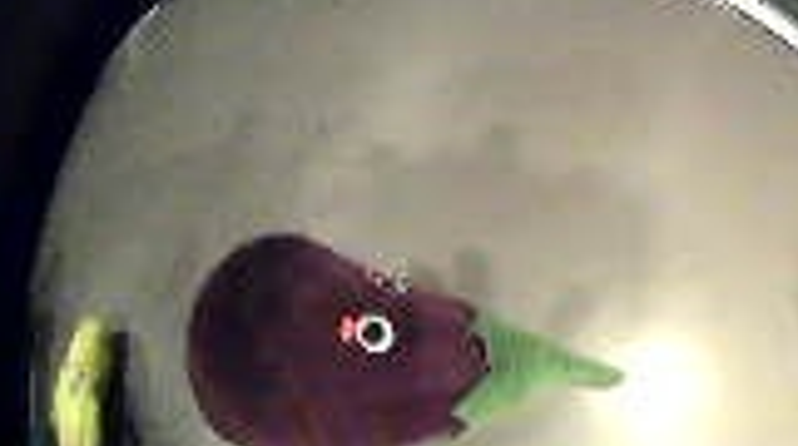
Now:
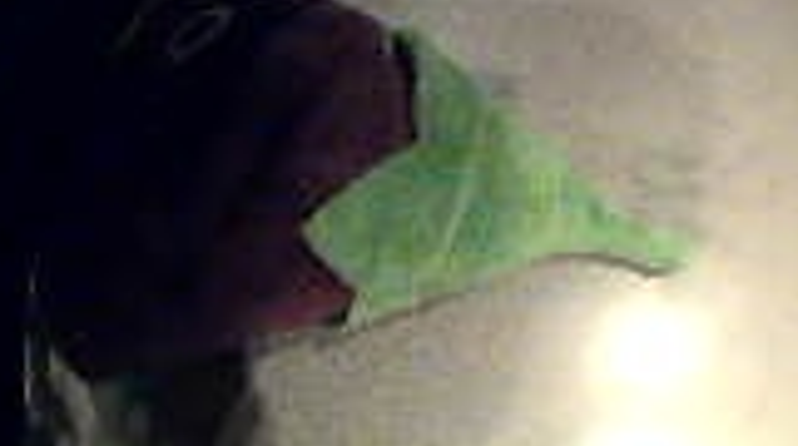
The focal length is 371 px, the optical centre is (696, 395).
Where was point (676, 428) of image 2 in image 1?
out of view
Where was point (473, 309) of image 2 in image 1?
[512, 422]
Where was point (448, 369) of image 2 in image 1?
out of view
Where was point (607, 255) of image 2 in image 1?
[579, 383]
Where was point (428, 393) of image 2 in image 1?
out of view
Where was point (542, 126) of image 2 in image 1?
[534, 309]
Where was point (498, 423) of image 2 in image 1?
out of view
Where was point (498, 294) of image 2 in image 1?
[524, 412]
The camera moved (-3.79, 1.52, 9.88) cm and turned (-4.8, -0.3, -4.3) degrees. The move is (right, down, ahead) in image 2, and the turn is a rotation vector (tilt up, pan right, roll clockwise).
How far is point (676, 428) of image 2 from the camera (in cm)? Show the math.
Match in image 1: out of view, so can't triangulate
Depth ≈ 13.5 cm
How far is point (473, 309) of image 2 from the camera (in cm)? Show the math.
Match in image 1: (512, 422)
Lens distortion: too large to triangulate
Depth ≈ 9.4 cm
